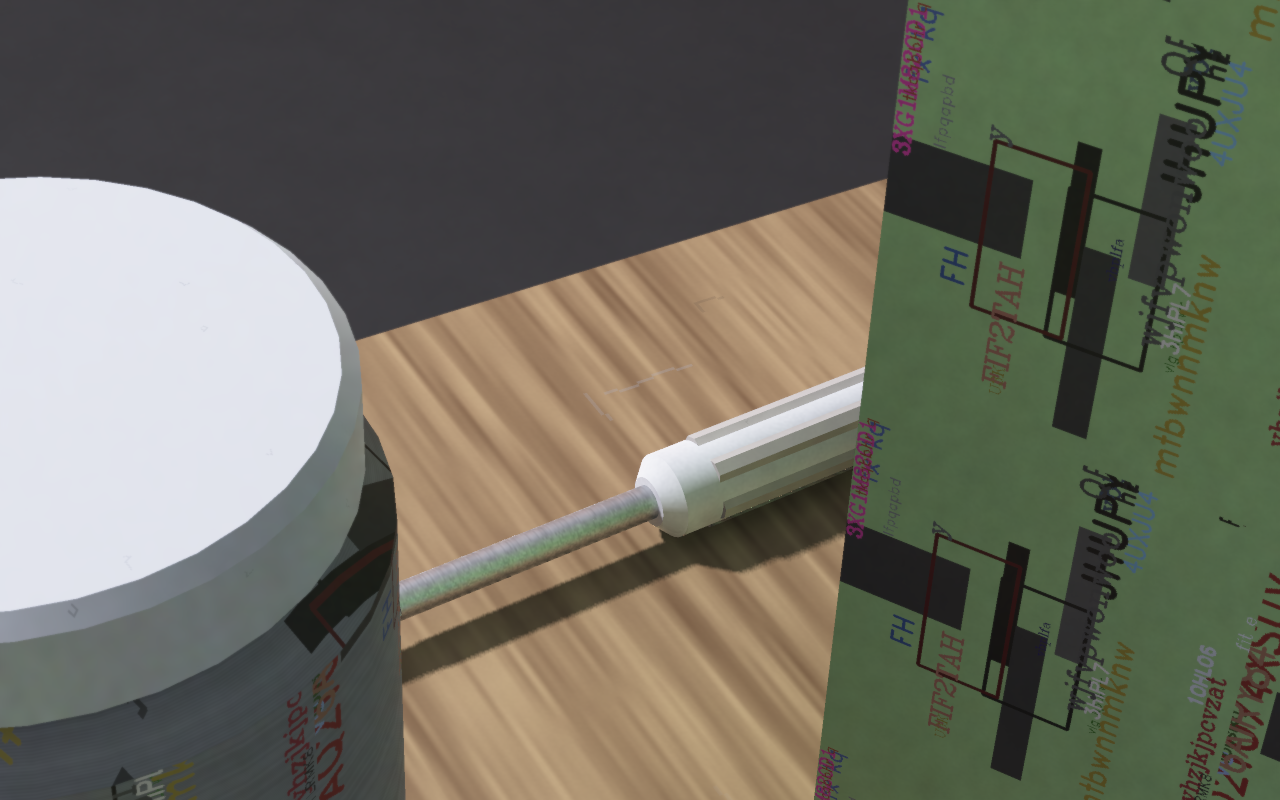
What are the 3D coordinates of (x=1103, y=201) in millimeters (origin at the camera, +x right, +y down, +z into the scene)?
(49, -21, 275)

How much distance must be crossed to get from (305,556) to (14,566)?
0.029 meters

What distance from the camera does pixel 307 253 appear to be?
1675 millimetres

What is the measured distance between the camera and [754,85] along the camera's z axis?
1.847 meters

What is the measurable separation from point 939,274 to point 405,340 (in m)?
0.204

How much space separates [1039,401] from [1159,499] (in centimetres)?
1.7

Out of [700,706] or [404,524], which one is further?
[404,524]

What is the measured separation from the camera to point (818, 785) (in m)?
0.351

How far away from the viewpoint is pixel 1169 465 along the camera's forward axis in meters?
0.290

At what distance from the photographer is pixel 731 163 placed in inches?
69.72

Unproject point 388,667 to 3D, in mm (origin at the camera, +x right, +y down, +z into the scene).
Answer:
(-27, 29, 281)

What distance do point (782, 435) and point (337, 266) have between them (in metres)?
1.247

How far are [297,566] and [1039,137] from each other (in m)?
0.089

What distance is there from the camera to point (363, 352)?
1.568 feet

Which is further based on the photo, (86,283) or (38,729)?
(86,283)

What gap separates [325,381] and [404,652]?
16.1 cm

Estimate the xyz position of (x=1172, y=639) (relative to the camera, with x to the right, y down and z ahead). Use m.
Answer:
(0.062, 0.028, 0.304)

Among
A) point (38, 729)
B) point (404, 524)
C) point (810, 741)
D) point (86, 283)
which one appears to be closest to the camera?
point (38, 729)

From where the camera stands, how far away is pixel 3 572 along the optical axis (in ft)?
0.792

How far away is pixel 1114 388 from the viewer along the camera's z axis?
0.288m

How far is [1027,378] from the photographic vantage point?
29.4 centimetres

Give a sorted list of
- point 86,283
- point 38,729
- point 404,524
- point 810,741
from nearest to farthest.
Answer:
1. point 38,729
2. point 86,283
3. point 810,741
4. point 404,524

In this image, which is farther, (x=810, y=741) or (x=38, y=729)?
(x=810, y=741)
